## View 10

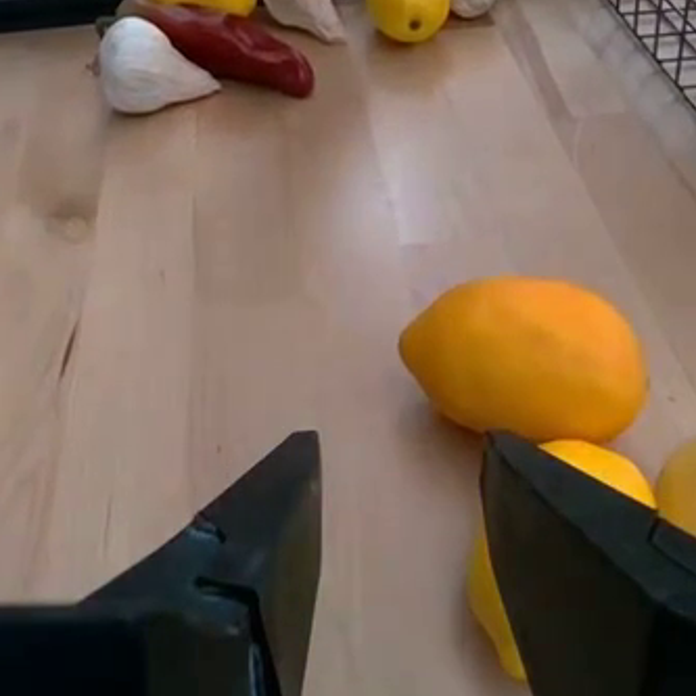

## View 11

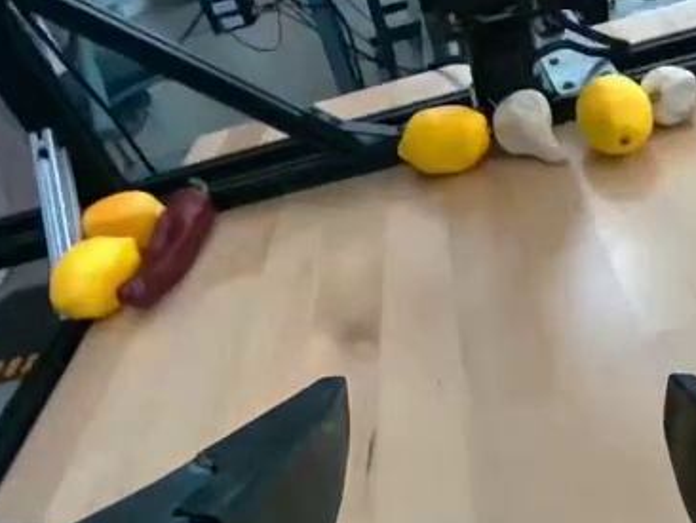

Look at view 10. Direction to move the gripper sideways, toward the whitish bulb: left.
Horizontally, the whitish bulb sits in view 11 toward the right.
